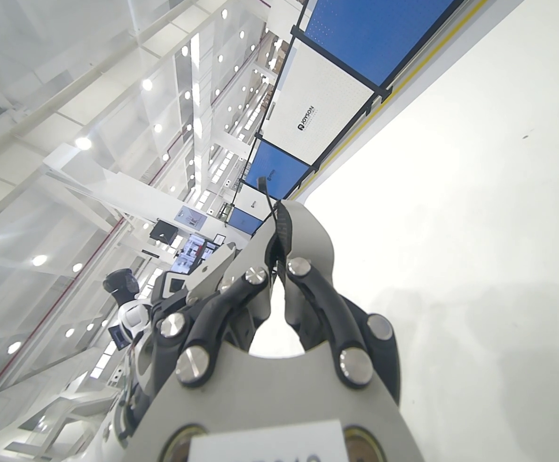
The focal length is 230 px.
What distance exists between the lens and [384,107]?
1.90 m

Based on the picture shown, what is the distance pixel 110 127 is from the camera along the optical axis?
4108mm

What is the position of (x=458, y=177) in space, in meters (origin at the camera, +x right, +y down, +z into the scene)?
(0.193, -0.058, 0.221)

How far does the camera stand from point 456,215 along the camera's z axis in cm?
20.6

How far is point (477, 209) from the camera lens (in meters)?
0.19

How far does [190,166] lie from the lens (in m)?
6.39

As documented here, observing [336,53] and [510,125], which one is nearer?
[510,125]

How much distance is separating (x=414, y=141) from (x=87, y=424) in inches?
261.06

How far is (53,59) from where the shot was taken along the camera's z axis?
10.337 ft

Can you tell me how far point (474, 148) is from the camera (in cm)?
21.6

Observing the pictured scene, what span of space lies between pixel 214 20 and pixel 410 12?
16.661ft

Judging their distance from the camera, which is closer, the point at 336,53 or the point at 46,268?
the point at 336,53

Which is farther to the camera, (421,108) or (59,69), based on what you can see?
(59,69)

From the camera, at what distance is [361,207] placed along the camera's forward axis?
378 mm

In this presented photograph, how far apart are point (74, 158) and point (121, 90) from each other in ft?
4.95

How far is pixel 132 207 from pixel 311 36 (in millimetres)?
4042

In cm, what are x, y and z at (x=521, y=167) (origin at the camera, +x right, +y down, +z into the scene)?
(20.2, -5.3, 17.0)

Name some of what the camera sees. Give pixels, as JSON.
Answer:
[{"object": "zip tie", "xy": [265, 190]}]
